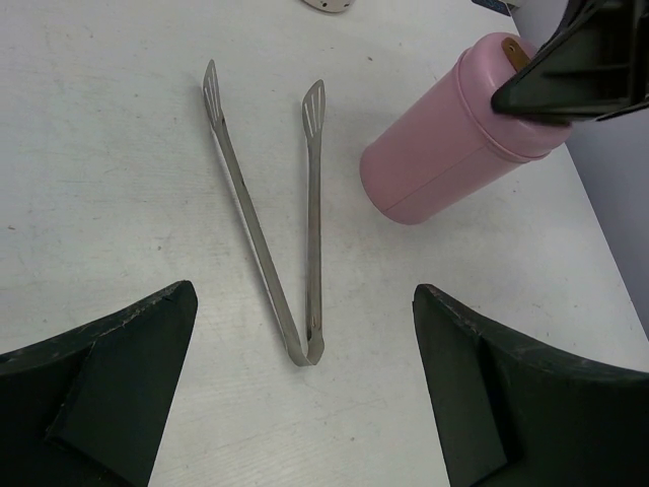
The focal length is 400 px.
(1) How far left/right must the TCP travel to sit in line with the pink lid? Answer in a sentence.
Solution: The sideways correction needed to align the end effector with the pink lid is 13 centimetres to the right.
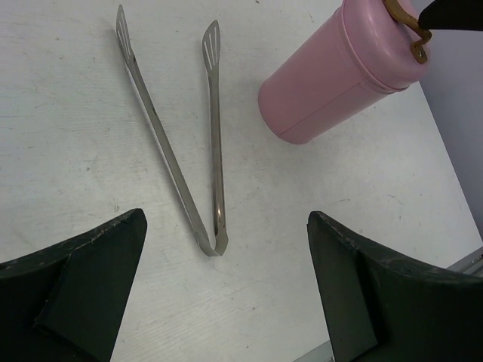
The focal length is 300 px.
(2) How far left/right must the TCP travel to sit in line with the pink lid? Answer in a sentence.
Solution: The sideways correction needed to align the end effector with the pink lid is 13 centimetres to the right.
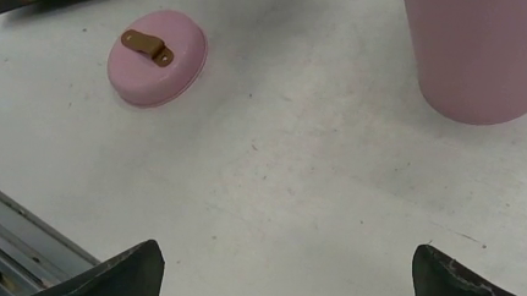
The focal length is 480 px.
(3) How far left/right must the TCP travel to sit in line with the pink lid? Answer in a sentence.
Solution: The sideways correction needed to align the end effector with the pink lid is 15 centimetres to the left.
